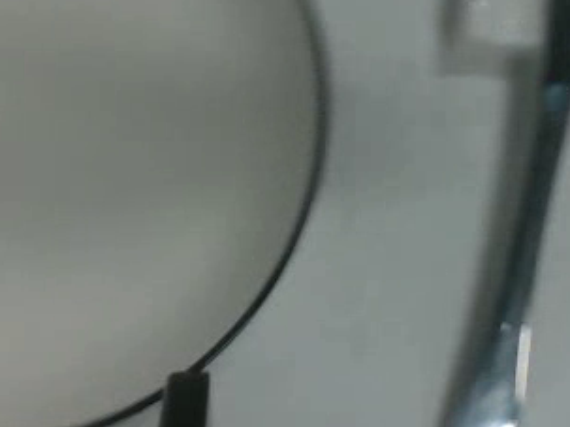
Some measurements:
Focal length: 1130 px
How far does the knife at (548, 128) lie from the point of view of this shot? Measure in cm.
33.5 cm
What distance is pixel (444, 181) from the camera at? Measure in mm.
337 mm
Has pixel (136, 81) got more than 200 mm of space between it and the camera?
Yes
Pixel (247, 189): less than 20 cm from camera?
No
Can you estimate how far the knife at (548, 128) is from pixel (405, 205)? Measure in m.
0.047 m
